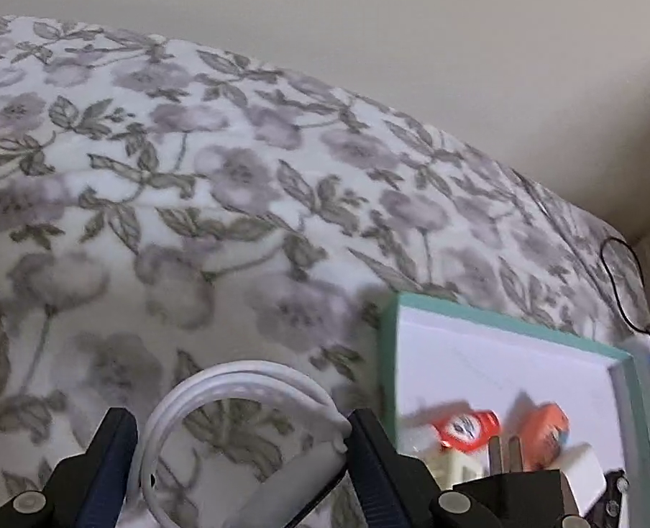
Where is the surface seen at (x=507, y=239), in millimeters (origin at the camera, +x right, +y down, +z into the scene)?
(184, -27, 418)

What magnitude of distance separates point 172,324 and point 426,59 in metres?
0.396

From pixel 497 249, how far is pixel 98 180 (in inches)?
13.70

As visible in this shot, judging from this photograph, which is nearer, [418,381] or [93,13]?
[418,381]

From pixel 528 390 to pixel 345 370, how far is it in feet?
0.527

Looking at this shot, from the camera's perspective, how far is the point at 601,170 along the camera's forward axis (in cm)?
53.6

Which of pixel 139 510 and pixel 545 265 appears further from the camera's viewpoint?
pixel 545 265

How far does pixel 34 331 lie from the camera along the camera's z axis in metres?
0.208

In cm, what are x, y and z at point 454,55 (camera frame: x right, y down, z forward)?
(15.5, -23.4, 44.6)

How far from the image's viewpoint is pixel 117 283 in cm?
24.6

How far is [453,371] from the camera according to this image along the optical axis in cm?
29.7

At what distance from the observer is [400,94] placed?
18.93 inches

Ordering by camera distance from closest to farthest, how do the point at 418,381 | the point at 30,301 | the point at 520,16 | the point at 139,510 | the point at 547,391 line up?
1. the point at 139,510
2. the point at 30,301
3. the point at 418,381
4. the point at 547,391
5. the point at 520,16

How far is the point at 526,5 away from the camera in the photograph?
39.0 centimetres

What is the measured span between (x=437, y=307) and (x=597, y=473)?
0.168m

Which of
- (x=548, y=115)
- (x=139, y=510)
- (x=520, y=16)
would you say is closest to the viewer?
(x=139, y=510)

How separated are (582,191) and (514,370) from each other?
0.385 meters

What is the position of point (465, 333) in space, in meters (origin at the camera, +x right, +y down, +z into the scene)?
(0.107, 0.049, 0.317)

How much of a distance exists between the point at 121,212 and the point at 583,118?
1.784 ft

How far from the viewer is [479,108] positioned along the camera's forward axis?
0.490 metres

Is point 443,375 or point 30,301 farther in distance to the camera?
point 443,375

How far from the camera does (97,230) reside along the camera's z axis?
261mm

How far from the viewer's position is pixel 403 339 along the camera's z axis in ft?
0.975
